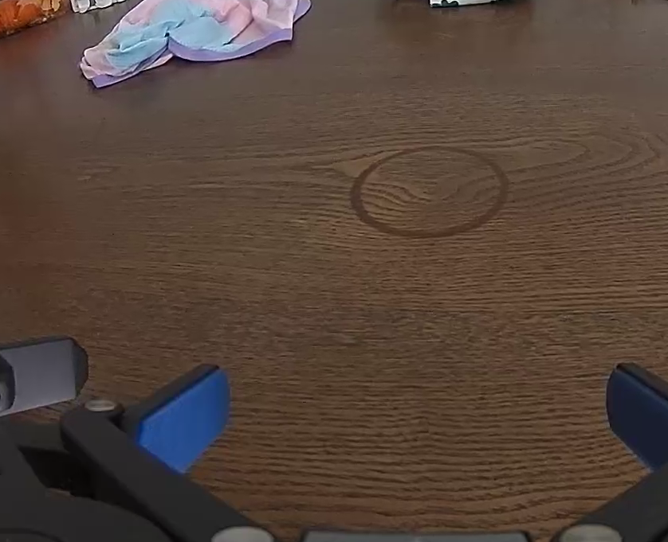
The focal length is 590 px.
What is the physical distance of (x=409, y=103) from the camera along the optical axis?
0.37 metres

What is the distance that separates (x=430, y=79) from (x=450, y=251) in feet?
0.60

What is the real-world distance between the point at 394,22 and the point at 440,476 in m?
0.42

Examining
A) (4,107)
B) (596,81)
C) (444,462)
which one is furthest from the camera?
(4,107)

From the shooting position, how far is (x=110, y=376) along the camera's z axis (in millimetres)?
233

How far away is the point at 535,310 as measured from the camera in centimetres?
22.0

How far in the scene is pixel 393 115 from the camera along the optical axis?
356 millimetres

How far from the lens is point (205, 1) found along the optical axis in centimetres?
57.9

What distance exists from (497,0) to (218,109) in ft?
0.95

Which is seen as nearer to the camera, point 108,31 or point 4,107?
point 4,107

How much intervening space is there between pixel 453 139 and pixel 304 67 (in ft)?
0.57

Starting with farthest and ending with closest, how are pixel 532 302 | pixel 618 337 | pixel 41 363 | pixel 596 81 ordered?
pixel 596 81 > pixel 532 302 > pixel 618 337 > pixel 41 363

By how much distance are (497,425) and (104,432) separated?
0.14 metres

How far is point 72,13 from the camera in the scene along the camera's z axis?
2.668ft

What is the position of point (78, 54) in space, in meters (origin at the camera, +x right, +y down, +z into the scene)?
(-0.301, -0.239, 0.608)

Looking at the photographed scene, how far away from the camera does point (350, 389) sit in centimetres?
20.9

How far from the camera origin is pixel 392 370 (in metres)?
0.21

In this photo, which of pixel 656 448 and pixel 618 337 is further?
pixel 618 337

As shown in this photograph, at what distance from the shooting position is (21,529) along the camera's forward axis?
5.6 cm

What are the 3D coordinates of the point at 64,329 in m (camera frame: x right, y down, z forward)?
(-0.127, 0.029, 0.259)

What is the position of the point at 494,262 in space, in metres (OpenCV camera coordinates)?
(0.067, -0.003, 0.245)

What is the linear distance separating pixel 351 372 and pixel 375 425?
0.084 feet

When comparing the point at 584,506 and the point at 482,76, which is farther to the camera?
the point at 482,76
